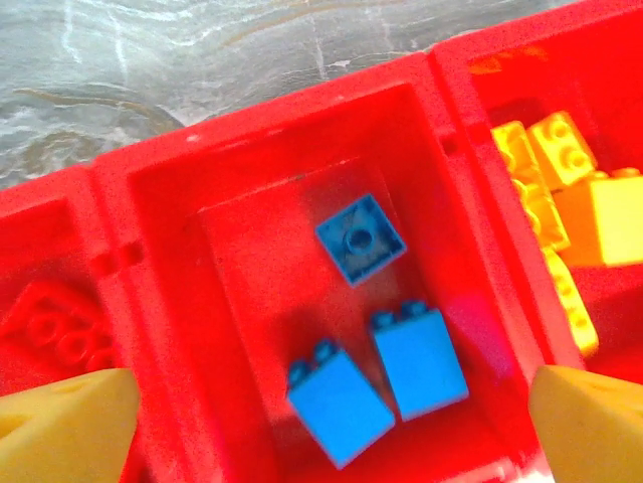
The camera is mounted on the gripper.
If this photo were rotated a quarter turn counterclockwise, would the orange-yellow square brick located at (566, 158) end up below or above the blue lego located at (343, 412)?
Above.
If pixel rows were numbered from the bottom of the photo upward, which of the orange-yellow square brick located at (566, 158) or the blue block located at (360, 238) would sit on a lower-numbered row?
The blue block.
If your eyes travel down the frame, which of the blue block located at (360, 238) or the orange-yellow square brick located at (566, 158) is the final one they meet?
The blue block.
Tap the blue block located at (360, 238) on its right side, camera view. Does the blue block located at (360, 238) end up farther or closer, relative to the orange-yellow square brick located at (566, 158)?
Farther.
